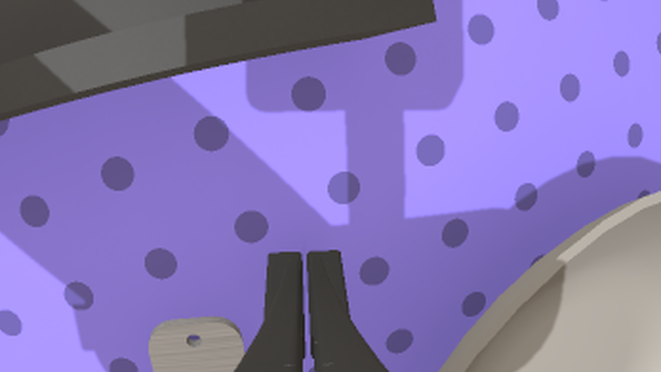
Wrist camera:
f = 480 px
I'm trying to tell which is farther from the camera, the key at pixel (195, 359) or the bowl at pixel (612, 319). bowl
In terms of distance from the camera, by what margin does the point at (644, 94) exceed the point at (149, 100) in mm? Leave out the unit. 33
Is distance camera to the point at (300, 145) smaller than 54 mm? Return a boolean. false
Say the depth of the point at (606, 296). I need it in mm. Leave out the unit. 149
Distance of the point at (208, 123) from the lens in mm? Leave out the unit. 111
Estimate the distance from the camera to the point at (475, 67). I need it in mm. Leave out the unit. 123
